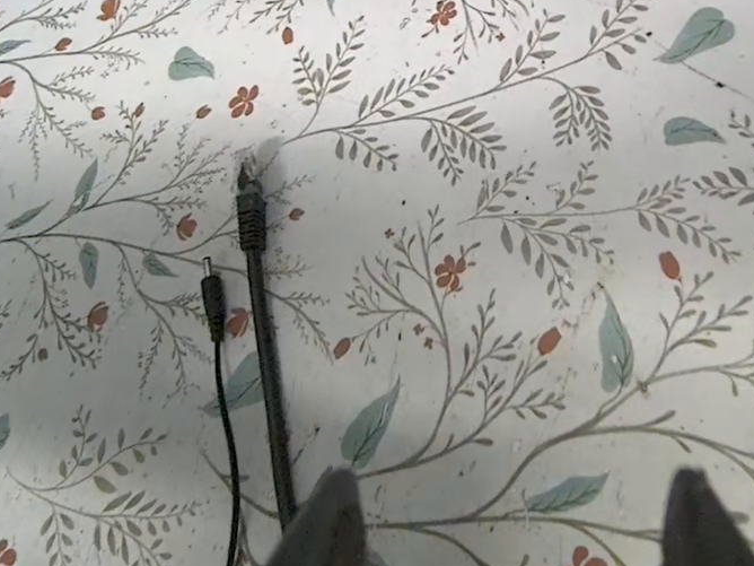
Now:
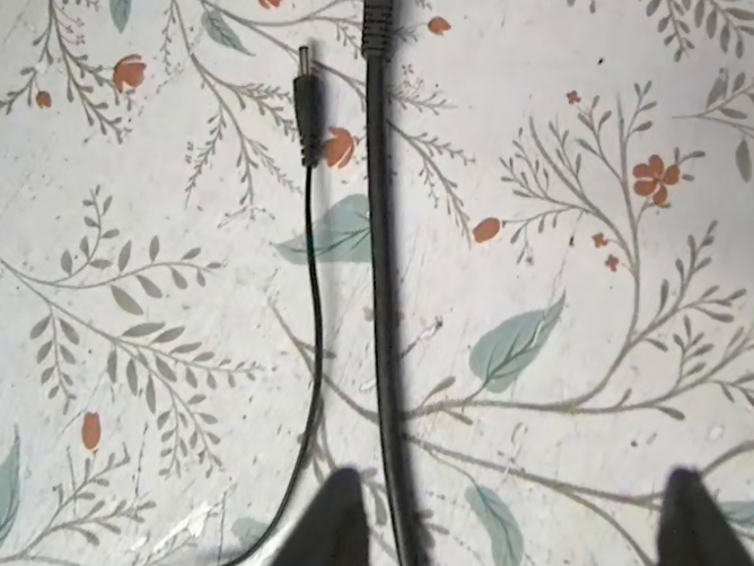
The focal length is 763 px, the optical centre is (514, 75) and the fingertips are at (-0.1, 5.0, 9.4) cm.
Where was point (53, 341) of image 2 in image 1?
[56, 532]
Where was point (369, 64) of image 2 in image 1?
[248, 254]
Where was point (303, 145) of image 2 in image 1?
[212, 327]
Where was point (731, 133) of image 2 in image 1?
[496, 223]
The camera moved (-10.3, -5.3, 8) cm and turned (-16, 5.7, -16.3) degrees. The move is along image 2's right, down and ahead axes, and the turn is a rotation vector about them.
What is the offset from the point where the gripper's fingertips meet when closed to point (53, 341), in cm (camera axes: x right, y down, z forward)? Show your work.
Match in image 1: (56, 532)
Lens distortion: small, but non-square pixels can throw off triangulation
Depth ≈ 23.3 cm
Right of the camera ≈ -14.1 cm
Down from the camera ≈ 7.6 cm
Offset = (right, down, depth) - fingertips = (-14.1, 7.6, 23.3) - (-0.1, 5.0, 9.4) = (-14.0, 2.6, 13.9) cm
Between the fingers? no
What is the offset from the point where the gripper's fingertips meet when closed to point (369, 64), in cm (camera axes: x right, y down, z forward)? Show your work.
Match in image 1: (248, 254)
Lens distortion: small
With the camera's turn undone = (248, 254) rotated by (16, -5.7, 16.3) degrees = (153, -52)
Disparity in x = 153 - 369 = -216 px
Pixels from centre = 153 - 514 = -361 px
Depth = (focal length · move right - pixels from centre · move ahead) / disparity = (763 · (-10.3) - (-361) · 8) / (-216) = (-7858.9 - (-2888)) / (-216) = -4970.9 / (-216) = 23.0 cm
Right of the camera = (x - centre x) · depth / focal length = (369 - 514) · 23.0 / 763 = -4.4 cm
Down from the camera = (y - centre y) · depth / focal length = (64 - 75) · 23.0 / 763 = -0.3 cm
Offset = (right, down, depth) - fingertips = (-4.4, -0.3, 23.0) - (-0.1, 5.0, 9.4) = (-4.3, -5.3, 13.6) cm
Between the fingers? no
